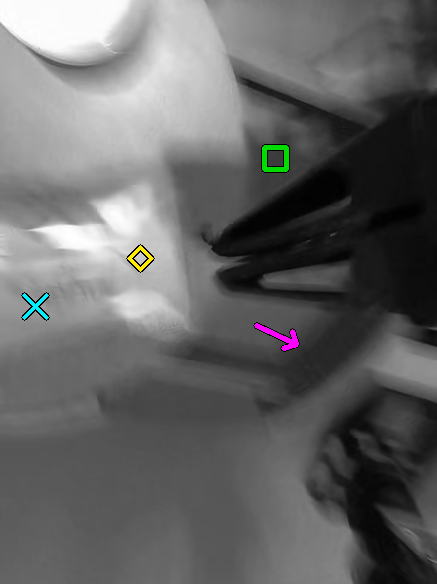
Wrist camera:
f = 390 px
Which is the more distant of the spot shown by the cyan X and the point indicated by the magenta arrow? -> The point indicated by the magenta arrow sits farther back.
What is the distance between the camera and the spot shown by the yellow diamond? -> It's roughly 0.222 meters from the lens.
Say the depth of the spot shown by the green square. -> 0.359 meters or so.
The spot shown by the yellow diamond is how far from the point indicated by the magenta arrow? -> I get 0.259 meters.
